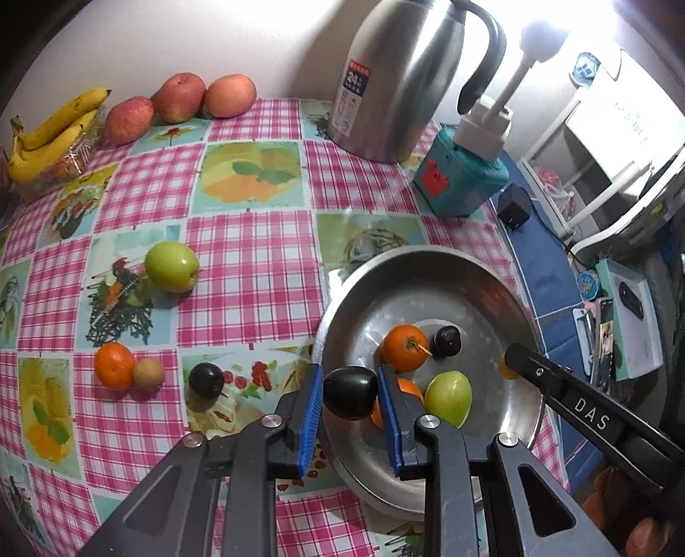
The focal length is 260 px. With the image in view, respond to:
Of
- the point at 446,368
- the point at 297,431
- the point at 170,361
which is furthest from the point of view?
the point at 446,368

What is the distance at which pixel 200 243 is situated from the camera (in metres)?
0.208

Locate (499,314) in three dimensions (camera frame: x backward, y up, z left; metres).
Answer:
(-0.233, -0.034, -0.160)

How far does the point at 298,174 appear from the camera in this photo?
26.5 centimetres

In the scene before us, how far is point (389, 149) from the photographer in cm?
29.6

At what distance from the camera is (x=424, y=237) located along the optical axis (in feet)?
0.882

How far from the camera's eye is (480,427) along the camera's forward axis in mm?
190

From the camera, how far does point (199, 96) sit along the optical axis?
25.9cm

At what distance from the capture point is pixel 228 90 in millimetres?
255

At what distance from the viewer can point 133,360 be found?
140 millimetres

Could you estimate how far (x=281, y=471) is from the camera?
58 mm

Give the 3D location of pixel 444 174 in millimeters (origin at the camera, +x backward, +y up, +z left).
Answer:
(-251, 112, -107)

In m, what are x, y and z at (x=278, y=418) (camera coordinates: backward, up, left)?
(-0.074, -0.044, 0.021)

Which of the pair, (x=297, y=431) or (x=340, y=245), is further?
(x=340, y=245)

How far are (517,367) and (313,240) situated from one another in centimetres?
19.3

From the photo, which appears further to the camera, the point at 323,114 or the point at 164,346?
the point at 323,114

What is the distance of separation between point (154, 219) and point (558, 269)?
1.810 ft

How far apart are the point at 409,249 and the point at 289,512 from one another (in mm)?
230

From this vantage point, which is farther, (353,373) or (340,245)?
(340,245)

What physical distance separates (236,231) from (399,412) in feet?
0.665

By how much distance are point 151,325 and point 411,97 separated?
33.0 centimetres

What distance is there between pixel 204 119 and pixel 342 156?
0.210 metres

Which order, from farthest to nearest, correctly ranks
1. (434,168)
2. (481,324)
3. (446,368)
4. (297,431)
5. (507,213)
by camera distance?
(507,213) > (434,168) > (481,324) > (446,368) > (297,431)
